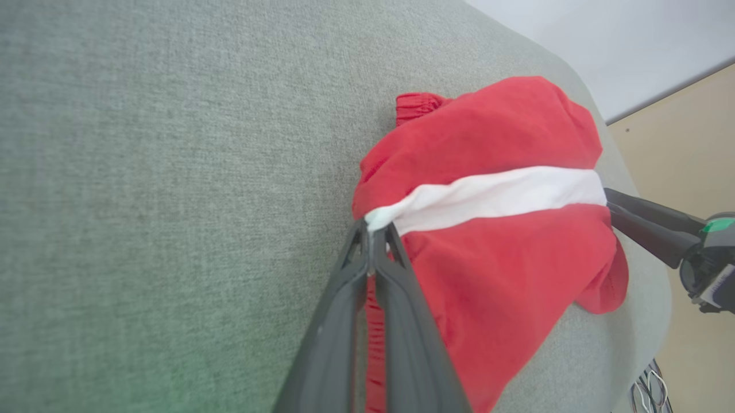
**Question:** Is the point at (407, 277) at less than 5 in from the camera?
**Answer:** yes

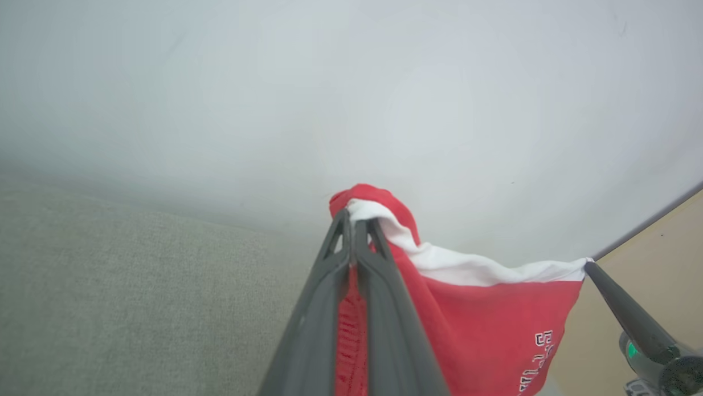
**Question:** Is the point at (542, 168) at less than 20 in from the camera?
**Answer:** no

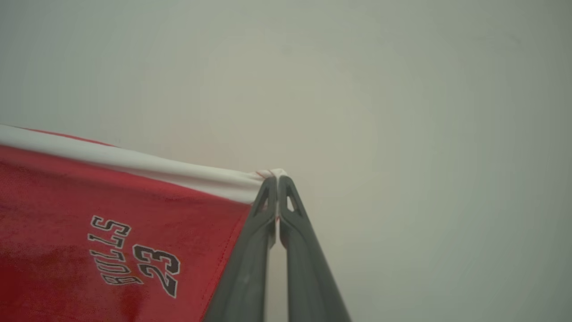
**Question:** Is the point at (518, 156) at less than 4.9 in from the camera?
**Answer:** no

